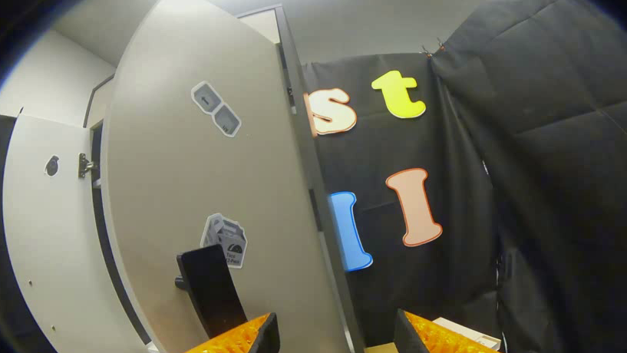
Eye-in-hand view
Report the point-to-point distance between the point at (344, 55) and the point at (493, 287). Give it in millimetres. Answer: 1290
How far away from the viewer does the point at (449, 286) sit (millimetres)? Answer: 703
When you look at this picture and think about how far things are from the camera, which would you say is nearer, the point at (493, 317) or the point at (418, 64)? Answer: point at (493, 317)
